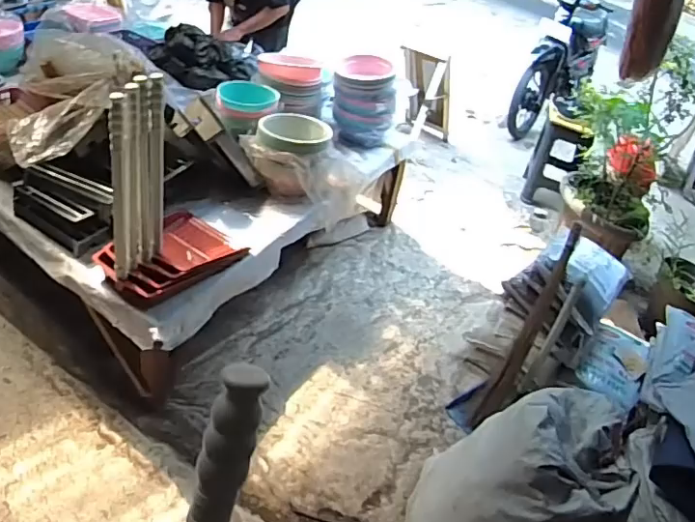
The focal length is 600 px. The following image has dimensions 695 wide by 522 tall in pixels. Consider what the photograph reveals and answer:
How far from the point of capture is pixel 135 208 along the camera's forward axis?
1340 millimetres

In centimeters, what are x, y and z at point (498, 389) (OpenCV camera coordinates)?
(51.4, 41.2, 188.2)

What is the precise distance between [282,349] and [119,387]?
530 millimetres

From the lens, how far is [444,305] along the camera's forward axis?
2.318m

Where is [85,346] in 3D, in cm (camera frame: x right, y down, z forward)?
(-83.5, 29.3, 179.1)

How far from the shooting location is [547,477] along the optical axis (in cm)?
116.5

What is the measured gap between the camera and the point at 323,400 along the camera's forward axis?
5.935ft

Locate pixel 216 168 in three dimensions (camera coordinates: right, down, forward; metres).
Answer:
(-0.425, -0.301, 1.888)

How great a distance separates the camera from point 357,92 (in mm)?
2158

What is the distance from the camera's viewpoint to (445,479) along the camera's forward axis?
137.2cm

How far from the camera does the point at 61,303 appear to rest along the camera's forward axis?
1.915m

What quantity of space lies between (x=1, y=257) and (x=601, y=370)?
90.12 inches

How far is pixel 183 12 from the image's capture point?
294.0 centimetres

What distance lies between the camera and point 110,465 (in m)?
1.484
